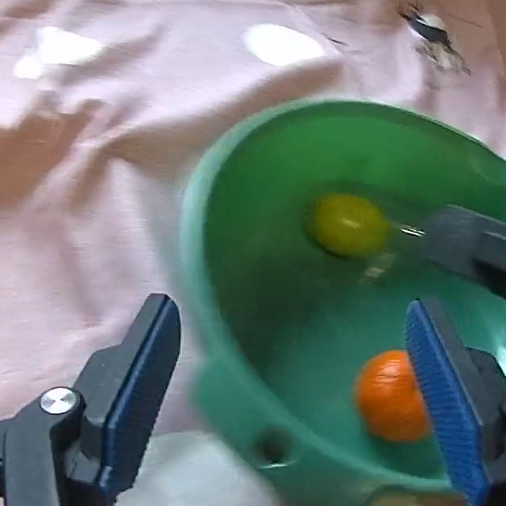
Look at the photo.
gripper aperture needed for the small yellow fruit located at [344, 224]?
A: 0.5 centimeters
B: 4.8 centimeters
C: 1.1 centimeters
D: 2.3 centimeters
B
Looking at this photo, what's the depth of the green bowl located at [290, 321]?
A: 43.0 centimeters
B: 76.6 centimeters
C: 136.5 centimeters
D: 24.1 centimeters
D
